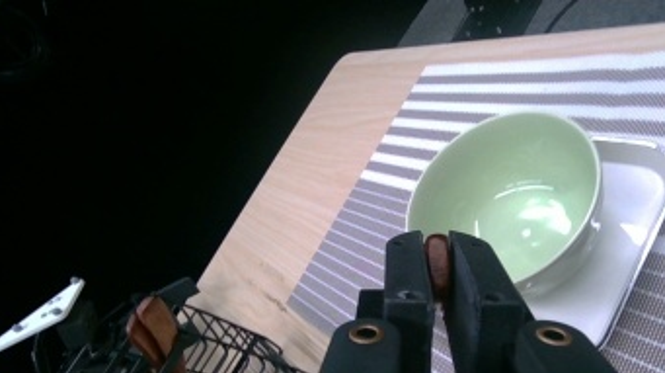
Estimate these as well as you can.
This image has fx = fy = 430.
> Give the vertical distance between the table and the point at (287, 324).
0.000m.
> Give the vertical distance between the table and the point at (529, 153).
0.039m.
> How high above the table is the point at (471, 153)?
0.054m.
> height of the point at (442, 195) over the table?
0.050m.
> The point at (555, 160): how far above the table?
0.035m.
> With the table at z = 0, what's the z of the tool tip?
0.176m.
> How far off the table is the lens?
0.259m.
